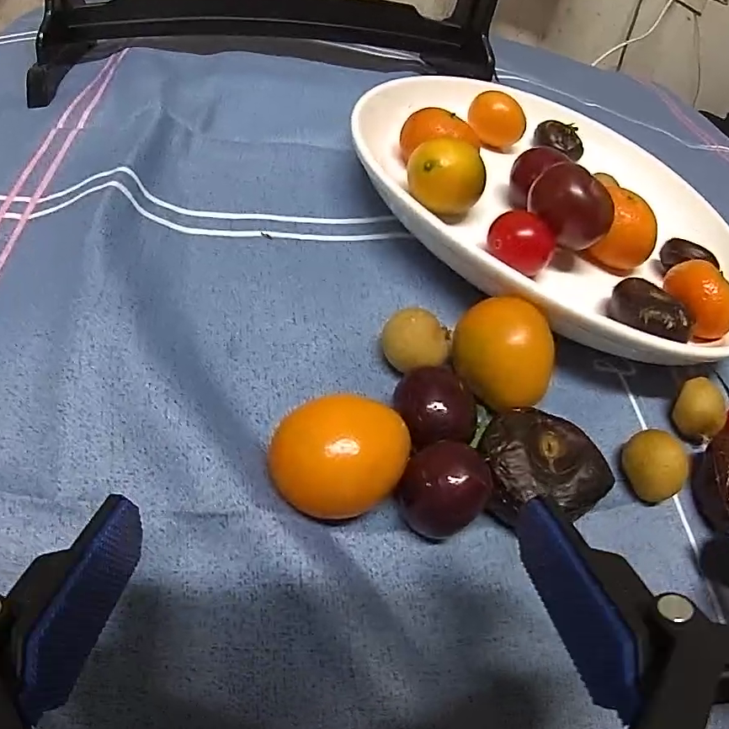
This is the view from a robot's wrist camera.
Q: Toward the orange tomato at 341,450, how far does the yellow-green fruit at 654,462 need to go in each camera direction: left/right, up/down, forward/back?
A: 11 cm left, then 1 cm up, then 3 cm back
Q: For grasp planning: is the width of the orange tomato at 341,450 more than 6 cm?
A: no
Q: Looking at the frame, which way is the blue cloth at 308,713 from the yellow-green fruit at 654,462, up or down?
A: down
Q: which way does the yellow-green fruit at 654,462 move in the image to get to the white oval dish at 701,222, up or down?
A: up
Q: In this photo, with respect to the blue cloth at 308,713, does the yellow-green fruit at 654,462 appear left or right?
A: right
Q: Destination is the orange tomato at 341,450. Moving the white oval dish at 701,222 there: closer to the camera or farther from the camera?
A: closer
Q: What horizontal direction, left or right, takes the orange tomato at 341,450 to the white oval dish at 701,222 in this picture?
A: right
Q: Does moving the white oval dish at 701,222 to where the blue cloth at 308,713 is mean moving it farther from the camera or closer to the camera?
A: closer
